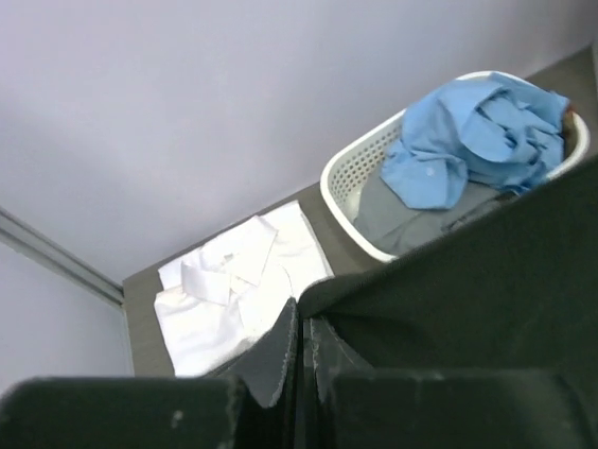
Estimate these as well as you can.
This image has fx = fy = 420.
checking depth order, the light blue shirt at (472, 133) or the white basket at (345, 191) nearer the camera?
It looks like the light blue shirt is nearer.
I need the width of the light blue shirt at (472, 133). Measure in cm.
Maybe 13.7 centimetres.
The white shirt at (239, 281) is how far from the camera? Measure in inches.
Maybe 25.8 inches.
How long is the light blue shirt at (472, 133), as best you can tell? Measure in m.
Probably 0.246 metres.
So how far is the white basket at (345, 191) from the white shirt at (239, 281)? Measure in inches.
They're about 8.9 inches apart.
